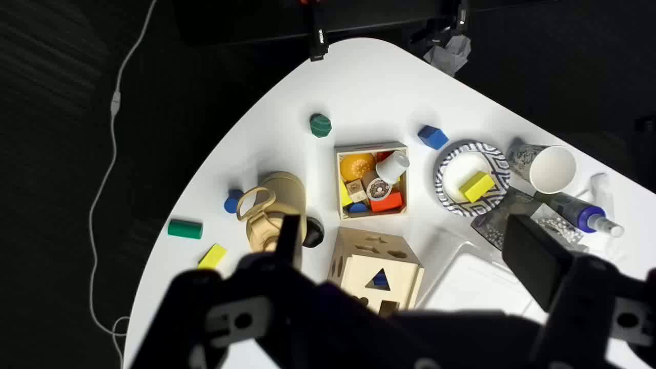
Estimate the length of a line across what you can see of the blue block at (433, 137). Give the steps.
Physical span ≈ 5.1 cm
Edges: (423, 127), (442, 146)
Span in the image = √((442 − 423)² + (146 − 127)²) = 27 px
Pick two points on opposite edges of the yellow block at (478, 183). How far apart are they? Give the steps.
Physical span ≈ 6.4 cm
Edges: (465, 196), (489, 175)
Span in the image = √((489 − 465)² + (196 − 175)²) = 32 px
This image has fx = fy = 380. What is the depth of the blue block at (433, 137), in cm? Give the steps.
Distance = focal length × physical span / span in the image = 380 × 5.1 / 27 = 71.8 cm
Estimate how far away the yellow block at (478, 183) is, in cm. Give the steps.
Distance = focal length × physical span / span in the image = 380 × 6.4 / 32 = 76.0 cm
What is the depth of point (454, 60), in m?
1.358
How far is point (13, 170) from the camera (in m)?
1.390
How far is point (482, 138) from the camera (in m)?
0.761
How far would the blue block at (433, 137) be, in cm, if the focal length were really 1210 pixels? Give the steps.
Distance = focal length × physical span / span in the image = 1210 × 5.1 / 27 = 228.6 cm
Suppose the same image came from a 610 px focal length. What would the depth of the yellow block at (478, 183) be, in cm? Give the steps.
Distance = focal length × physical span / span in the image = 610 × 6.4 / 32 = 122.0 cm
